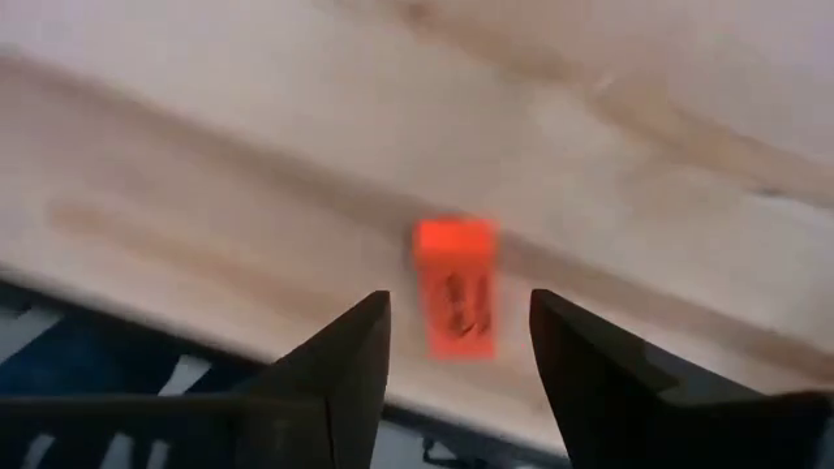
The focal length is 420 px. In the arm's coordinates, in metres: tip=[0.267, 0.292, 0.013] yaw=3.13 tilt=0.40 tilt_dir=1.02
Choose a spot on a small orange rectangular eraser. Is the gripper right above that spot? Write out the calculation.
Small orange rectangular eraser: pixel (452, 240)
Spot straight below the gripper: (475, 255)
Gap right in the image ≈ -0.007 m
Gap up in the image ≈ 0.004 m
Image right, in the arm's axes = (cos(yaw), sin(yaw)) = (cos(3.13), sin(3.13)) = (-1.000, 0.012)
Image up, in the arm's axes = (-sin(yaw), cos(yaw)) = (-0.012, -1.000)
Move = gap right × image right + gap up × image up = -0.007 × (-1.000, 0.012) + 0.004 × (-0.012, -1.000) = (0.007, -0.004) m
New position = tip + move = (0.267, 0.292) + (0.007, -0.004) = (0.274, 0.288) m
Distance to move = √(0.007² + (-0.004)²) = 0.008 m
Lined up (within 0.02 m)? 0.008 < 0.02, so yes
